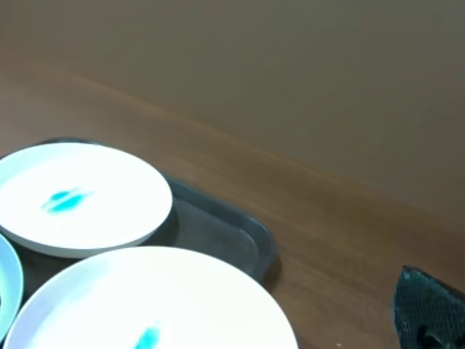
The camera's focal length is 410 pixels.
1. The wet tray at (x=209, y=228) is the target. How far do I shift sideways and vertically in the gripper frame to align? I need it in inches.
Right by 0.5 in, down by 7.8 in
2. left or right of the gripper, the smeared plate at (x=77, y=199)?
Left
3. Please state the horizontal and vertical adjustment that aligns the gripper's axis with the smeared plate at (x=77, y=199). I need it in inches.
Left by 4.9 in, down by 6.6 in
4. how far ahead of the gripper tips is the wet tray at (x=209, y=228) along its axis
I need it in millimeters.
281 mm
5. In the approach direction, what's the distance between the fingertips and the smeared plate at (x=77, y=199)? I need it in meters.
0.286 m
